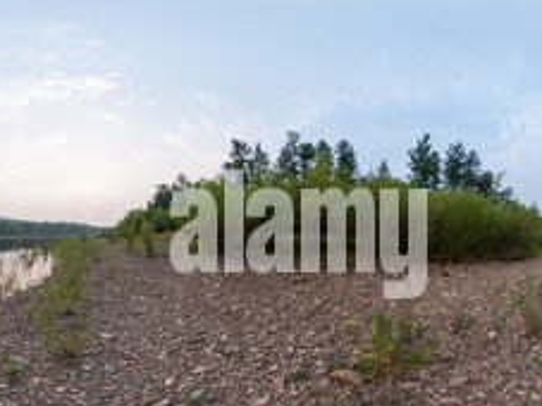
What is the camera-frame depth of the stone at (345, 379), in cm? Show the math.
Edge pixels: (328, 374), (363, 383)
Actual span parallel to the image plane ~ 38.8 cm
Span in pixels = sqrt((363 - 328)**2 + (383 - 374)**2) = 36 px
Focal length ~ 500 px
Depth = focal length * actual span / span in pixels = 500 * 38.8 / 36 = 538.9 cm
